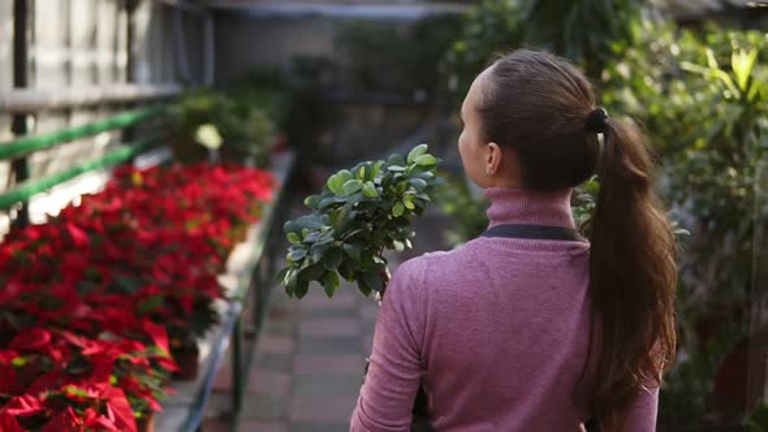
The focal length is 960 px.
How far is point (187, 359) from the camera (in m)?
2.809
